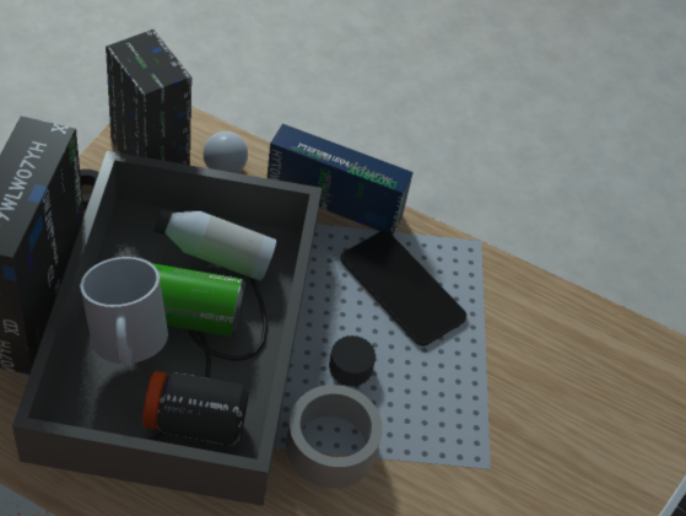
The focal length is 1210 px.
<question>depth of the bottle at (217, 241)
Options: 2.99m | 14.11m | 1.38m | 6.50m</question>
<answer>1.38m</answer>
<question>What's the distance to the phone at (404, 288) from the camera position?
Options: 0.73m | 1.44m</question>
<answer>1.44m</answer>
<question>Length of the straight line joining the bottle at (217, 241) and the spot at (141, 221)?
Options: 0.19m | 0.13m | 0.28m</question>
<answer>0.13m</answer>
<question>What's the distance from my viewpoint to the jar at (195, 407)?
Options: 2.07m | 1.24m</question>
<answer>1.24m</answer>
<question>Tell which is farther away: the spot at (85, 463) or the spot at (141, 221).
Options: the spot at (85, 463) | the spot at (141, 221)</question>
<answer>the spot at (141, 221)</answer>
